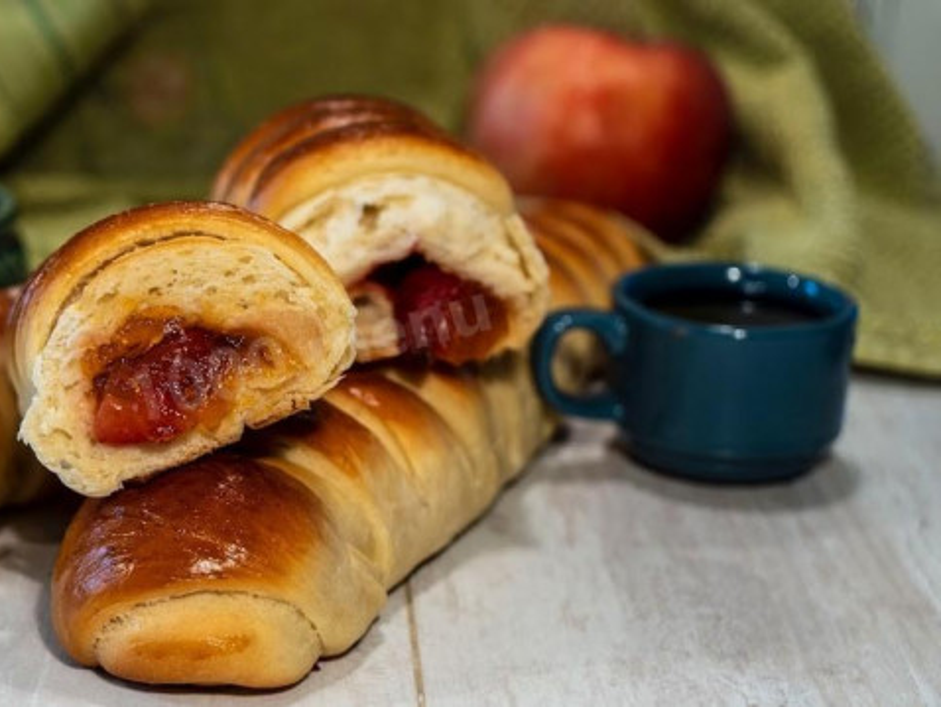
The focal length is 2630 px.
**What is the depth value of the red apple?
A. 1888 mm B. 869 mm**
B

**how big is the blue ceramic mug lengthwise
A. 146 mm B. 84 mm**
B

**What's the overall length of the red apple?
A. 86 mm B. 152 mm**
A

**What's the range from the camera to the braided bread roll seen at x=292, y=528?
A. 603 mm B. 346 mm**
A

